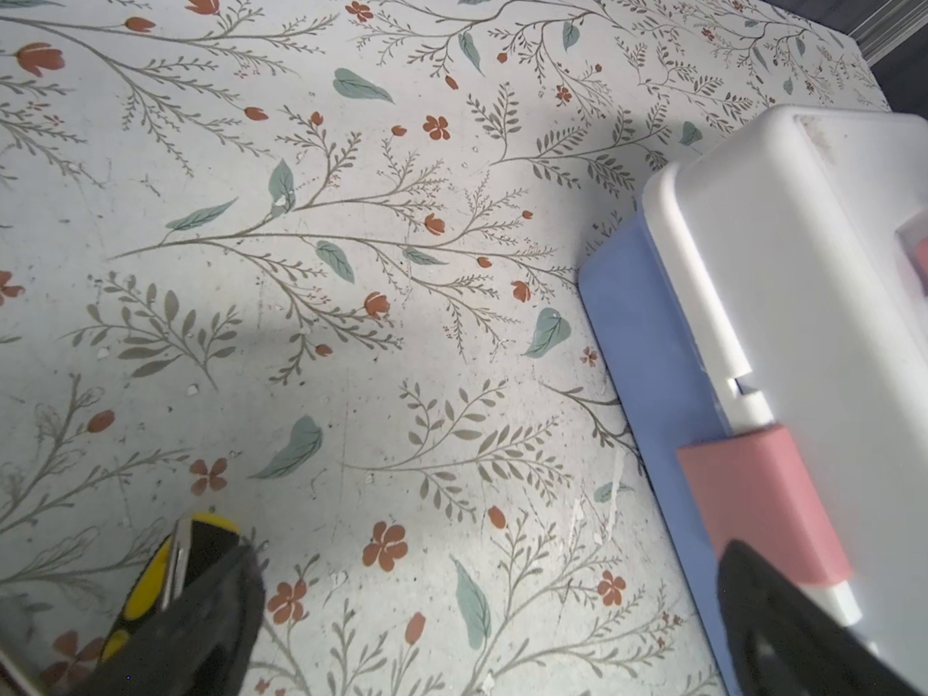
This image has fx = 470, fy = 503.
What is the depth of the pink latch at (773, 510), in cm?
18.5
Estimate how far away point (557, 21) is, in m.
0.349
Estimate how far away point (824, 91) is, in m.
0.500
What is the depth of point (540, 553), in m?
0.202
